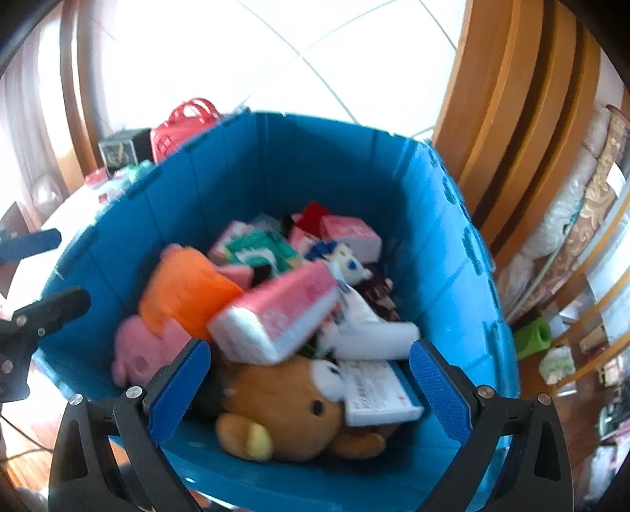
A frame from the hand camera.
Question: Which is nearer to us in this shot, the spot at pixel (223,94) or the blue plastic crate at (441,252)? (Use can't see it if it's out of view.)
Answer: The blue plastic crate at (441,252).

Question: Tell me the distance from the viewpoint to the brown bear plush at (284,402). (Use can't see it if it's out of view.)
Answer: That's 17.4 centimeters.

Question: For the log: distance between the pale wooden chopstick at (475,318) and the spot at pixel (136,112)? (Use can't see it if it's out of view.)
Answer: can't see it

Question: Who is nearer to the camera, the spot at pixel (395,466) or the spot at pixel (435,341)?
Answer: Closer: the spot at pixel (395,466)

